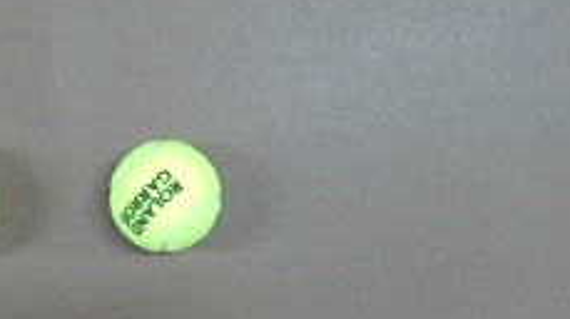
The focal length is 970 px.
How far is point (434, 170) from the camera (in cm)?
62.7
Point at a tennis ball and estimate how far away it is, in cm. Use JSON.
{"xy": [163, 185], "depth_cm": 56.4}
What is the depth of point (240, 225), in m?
0.631
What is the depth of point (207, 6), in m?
0.609
